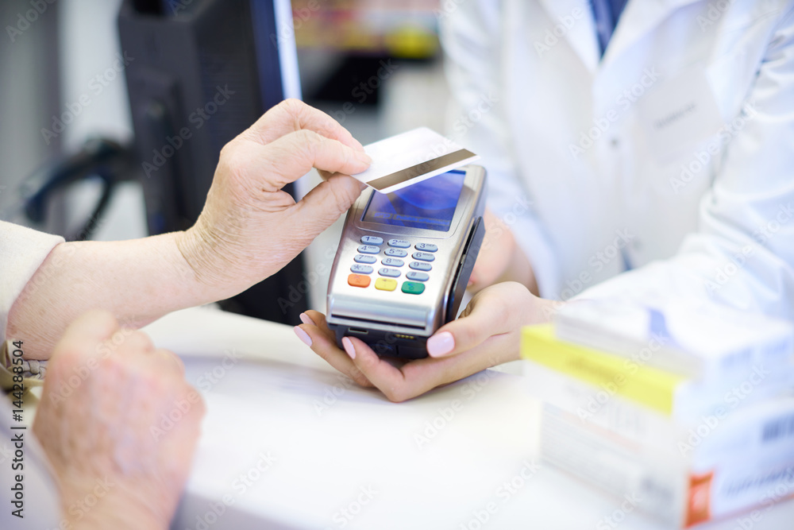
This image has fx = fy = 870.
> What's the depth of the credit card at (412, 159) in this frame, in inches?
about 21.6 in
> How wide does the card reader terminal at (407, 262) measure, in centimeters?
about 8.4 cm
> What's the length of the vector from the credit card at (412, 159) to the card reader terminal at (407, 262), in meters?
about 0.070 m
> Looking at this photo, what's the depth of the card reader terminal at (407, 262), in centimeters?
about 52.5 cm
